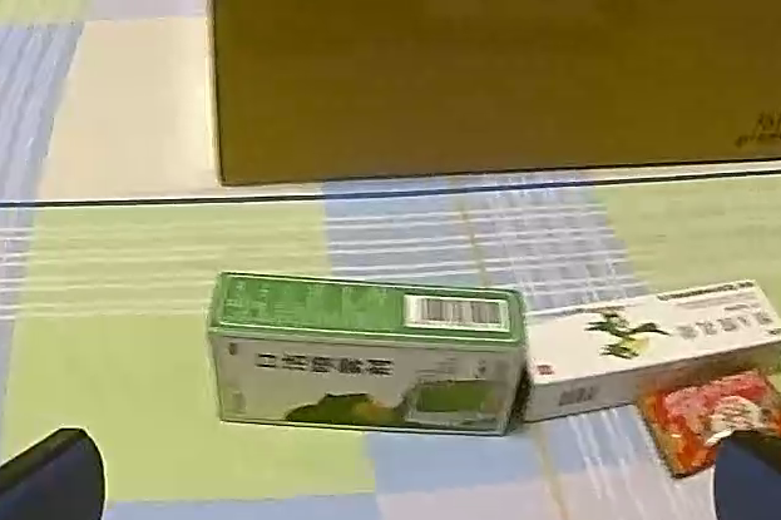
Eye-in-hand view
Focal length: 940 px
If only a small patch of counter is free, is the cardboard box at [375, 29] the better one to put there rather than the green box at [298, 346]?
Answer: no
Where should a robot be, right or left of the red snack packet at [688, 420], to pull it away from the side edge of the picture it's nearest?
Answer: left
